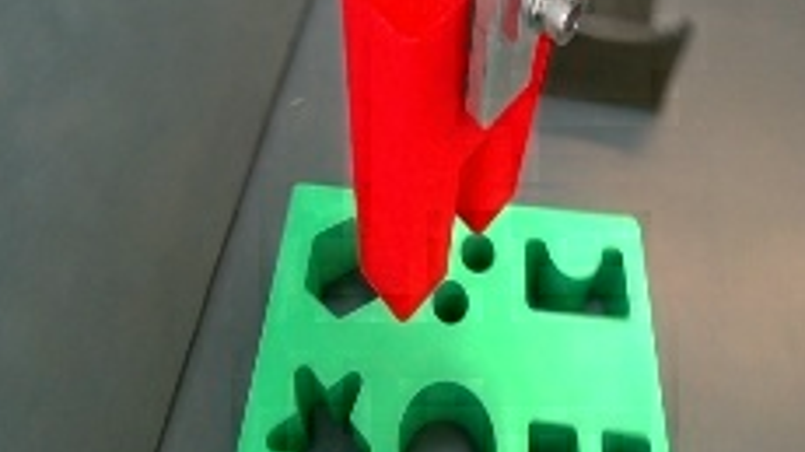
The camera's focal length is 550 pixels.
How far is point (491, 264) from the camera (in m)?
0.358
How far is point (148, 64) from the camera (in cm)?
38.7
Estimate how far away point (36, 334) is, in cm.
29.9
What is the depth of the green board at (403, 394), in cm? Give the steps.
Physical size ≈ 22.9 cm
Opposite edges: (250, 394), (659, 394)
Size in pixels = 659 − 250 = 409 px
Distance from the camera = focal length × physical size ÷ size in pixels = 550 × 22.9 ÷ 409 = 30.8 cm
